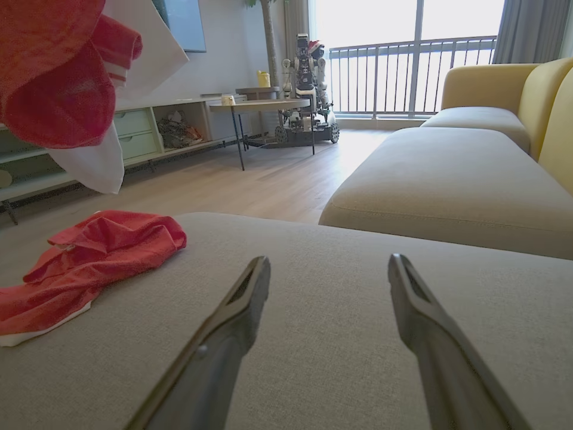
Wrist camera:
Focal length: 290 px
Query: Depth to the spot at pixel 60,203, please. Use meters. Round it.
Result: 1.93 m
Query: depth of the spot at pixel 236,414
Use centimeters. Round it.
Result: 21 cm
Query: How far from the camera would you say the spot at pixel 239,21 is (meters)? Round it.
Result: 2.79 m
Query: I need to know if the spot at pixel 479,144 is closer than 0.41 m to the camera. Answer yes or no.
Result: no
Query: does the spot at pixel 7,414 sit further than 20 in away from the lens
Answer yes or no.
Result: no
